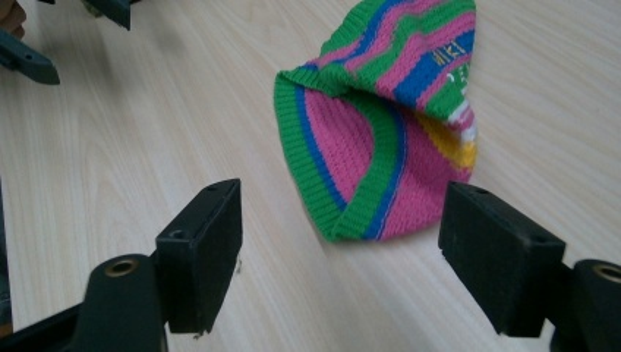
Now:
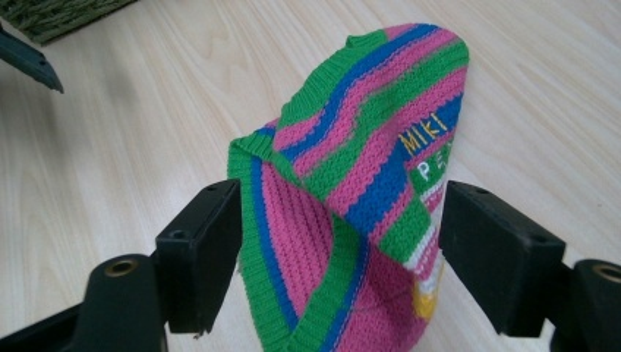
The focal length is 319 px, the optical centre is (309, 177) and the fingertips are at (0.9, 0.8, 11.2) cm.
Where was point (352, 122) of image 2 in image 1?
[390, 36]
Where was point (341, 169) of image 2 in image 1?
[387, 63]
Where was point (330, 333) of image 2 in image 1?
[378, 213]
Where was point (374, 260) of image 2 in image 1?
[412, 155]
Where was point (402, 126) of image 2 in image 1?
[429, 47]
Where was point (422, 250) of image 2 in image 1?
[462, 110]
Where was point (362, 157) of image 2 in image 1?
[404, 53]
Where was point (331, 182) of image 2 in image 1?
[379, 71]
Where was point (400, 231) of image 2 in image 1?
[442, 96]
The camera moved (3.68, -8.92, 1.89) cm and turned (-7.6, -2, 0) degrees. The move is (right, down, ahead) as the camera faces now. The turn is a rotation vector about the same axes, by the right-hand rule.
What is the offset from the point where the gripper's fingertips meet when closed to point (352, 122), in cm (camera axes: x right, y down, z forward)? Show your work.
Match in image 1: (390, 36)
Lens distortion: small
Corrected for the turn = (390, 36) rotated by (7.6, 2, 0) degrees = (408, -20)
Disparity in y = -20 − 122 = -142 px
Pixels from centre = -20 − 177 = -197 px
Depth = (focal length × move down − pixels from centre × move ahead) ÷ disparity = (319 × (-8.92) − (-197) × 1.89) ÷ (-142) = (-2845.48 − (-372.33)) ÷ (-142) = -2473.15 ÷ (-142) = 17.4 cm
Right of the camera = (x − centre x) × depth ÷ focal length = (352 − 309) × 17.4 ÷ 319 = 2.3 cm
Down from the camera = (y − centre y) × depth ÷ focal length = (122 − 177) × 17.4 ÷ 319 = -3.0 cm
Offset = (right, down, depth) − fingertips = (2.3, -3.0, 17.4) − (0.9, 0.8, 11.2) = (1.4, -3.8, 6.2) cm
Would the fingertips close on that exact spot? no
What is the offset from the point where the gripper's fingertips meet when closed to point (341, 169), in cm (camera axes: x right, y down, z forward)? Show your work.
Match in image 1: (387, 63)
Lens distortion: small
Corrected for the turn = (387, 63) rotated by (7.6, 2, 0) degrees = (404, 11)
Disparity in y = 11 − 169 = -158 px
Pixels from centre = 11 − 177 = -166 px
Depth = (focal length × move down − pixels from centre × move ahead) ÷ disparity = (319 × (-8.92) − (-166) × 1.89) ÷ (-158) = (-2845.48 − (-313.74)) ÷ (-158) = -2531.74 ÷ (-158) = 16.0 cm
Right of the camera = (x − centre x) × depth ÷ focal length = (341 − 309) × 16.0 ÷ 319 = 1.6 cm
Down from the camera = (y − centre y) × depth ÷ focal length = (169 − 177) × 16.0 ÷ 319 = -0.4 cm
Offset = (right, down, depth) − fingertips = (1.6, -0.4, 16.0) − (0.9, 0.8, 11.2) = (0.7, -1.2, 4.8) cm
Would the fingertips close on that exact spot? no
